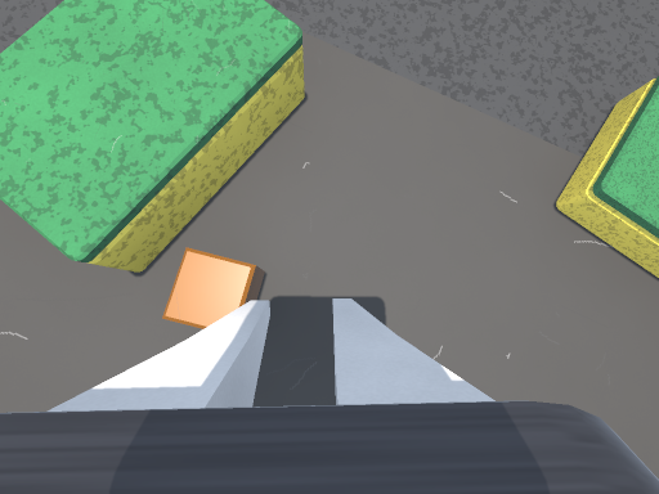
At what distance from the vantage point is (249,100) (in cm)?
11.6

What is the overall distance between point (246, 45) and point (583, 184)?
0.142m

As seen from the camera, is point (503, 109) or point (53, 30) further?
point (503, 109)

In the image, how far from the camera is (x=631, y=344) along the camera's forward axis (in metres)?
0.140

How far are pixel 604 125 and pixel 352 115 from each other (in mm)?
119

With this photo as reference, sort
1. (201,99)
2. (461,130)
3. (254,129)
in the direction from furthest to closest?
(461,130) → (254,129) → (201,99)

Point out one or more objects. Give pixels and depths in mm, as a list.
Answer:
- cube (210, 288): 110 mm
- sponge (138, 116): 105 mm

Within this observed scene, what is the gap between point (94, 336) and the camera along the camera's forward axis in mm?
129

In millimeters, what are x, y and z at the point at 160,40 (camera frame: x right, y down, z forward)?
(-57, -69, 110)

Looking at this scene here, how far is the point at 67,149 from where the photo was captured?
0.102m

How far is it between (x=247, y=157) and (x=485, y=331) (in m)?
0.125

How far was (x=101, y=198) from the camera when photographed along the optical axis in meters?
0.100

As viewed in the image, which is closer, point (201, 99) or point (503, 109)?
point (201, 99)

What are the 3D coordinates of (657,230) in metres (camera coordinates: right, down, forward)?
(0.123, -0.006, 0.123)

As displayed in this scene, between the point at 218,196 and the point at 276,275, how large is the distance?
0.043m

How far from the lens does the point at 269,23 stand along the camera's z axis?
11.4cm

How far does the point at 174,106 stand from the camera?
107 mm

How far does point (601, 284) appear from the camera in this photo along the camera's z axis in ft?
0.471
